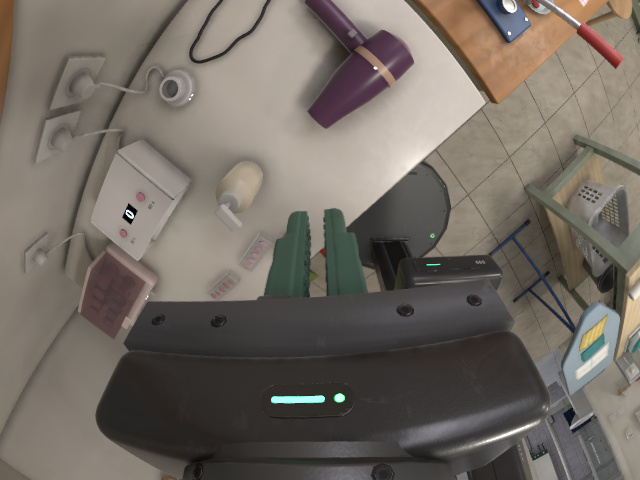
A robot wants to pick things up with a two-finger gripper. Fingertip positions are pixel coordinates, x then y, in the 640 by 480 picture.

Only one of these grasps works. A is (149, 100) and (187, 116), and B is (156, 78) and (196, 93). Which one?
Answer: B

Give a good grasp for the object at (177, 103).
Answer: [[163, 106], [183, 64]]

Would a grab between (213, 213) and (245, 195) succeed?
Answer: Yes

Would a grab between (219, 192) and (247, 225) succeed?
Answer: Yes

